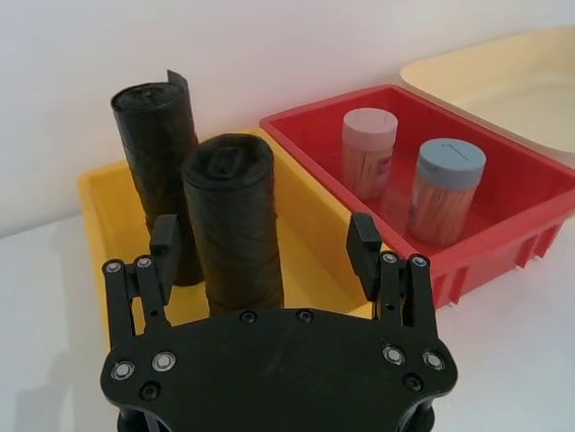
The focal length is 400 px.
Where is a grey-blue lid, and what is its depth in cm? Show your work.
Pixel: (449, 163)
Endpoints: (419, 156), (482, 172)
Apparent span = sqrt((482 - 419)**2 + (172 - 156)**2) = 65 px
Physical span ~ 4.6 cm
Depth = focal length * physical span / apparent span = 400 * 4.6 / 65 = 28.3 cm
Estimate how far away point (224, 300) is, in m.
0.210
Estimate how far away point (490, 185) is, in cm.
36.9
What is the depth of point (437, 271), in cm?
24.0
